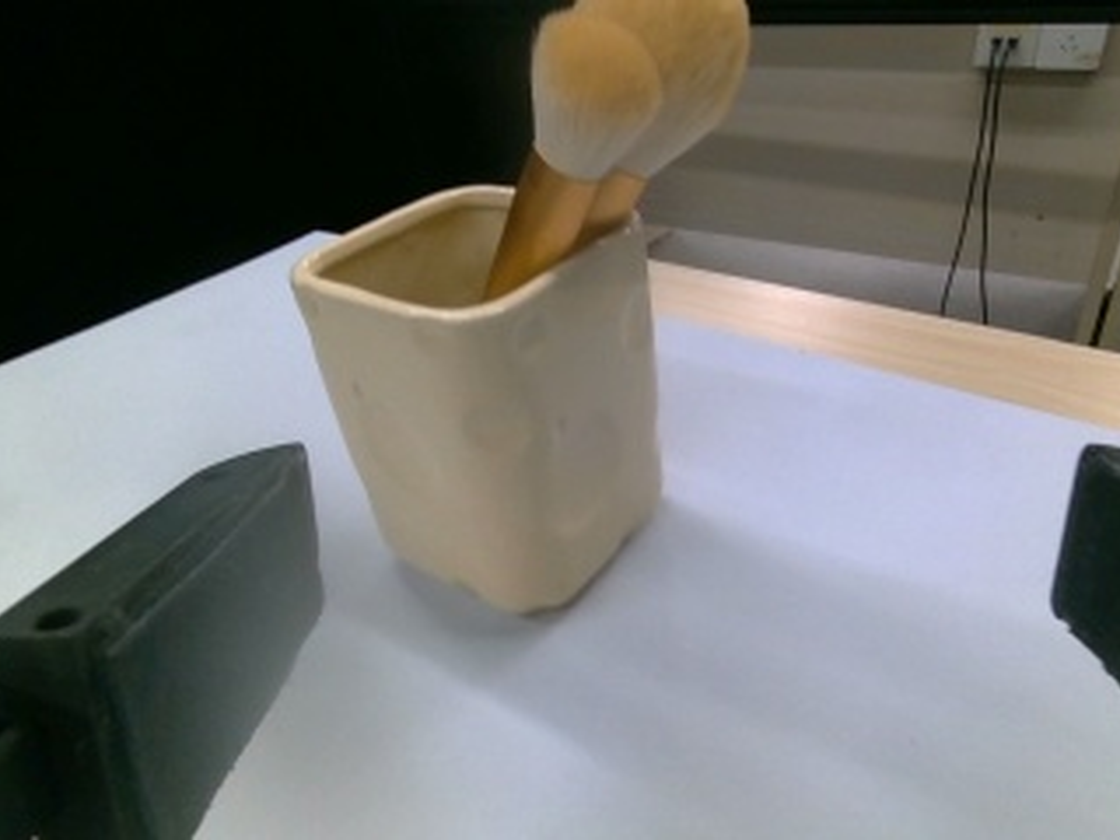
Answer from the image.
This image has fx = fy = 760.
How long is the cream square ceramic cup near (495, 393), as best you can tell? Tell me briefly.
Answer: Probably 0.135 meters.
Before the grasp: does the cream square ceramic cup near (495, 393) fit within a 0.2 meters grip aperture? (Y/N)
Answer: Y
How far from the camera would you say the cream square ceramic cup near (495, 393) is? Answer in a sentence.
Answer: Its depth is about 0.186 meters.
